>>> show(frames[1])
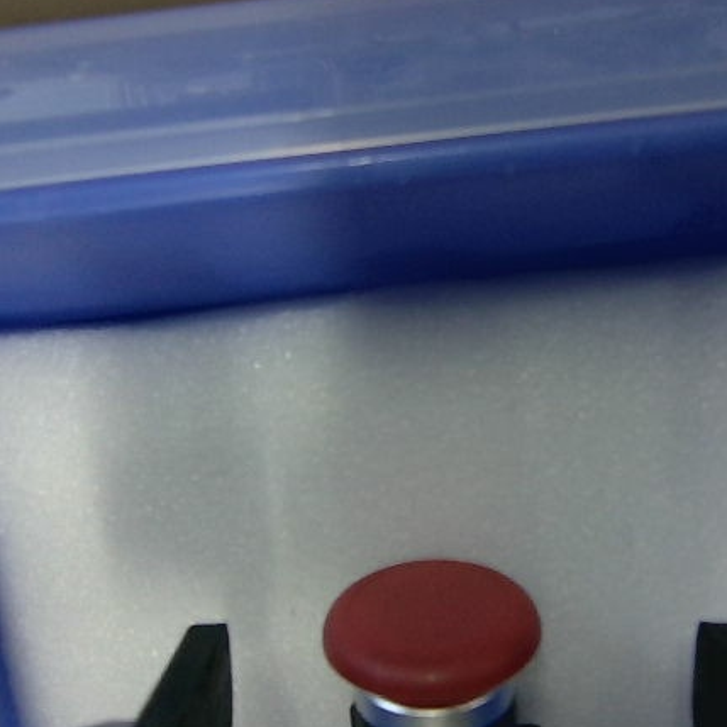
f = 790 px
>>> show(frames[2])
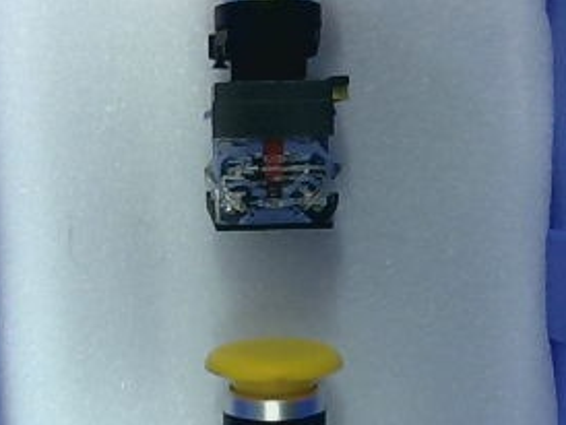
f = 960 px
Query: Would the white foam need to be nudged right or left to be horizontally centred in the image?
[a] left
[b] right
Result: [b]
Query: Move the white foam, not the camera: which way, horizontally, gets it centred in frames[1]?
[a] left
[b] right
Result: [a]
